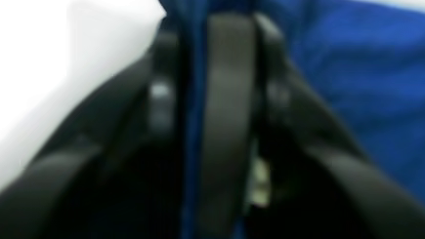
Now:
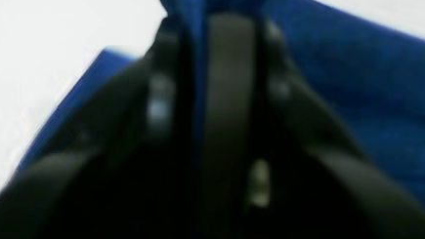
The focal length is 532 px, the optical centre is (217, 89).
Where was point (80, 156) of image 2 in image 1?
on the gripper
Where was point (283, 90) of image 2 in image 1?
on the gripper
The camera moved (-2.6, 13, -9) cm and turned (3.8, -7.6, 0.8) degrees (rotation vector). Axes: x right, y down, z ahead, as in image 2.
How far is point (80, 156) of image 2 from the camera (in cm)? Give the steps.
Same point in image 1: it moves with the camera, so can't triangulate
Depth by eye ≈ 8.1 cm
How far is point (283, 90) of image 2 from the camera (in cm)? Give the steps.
Same point in image 1: it moves with the camera, so can't triangulate
Depth by eye ≈ 9.8 cm
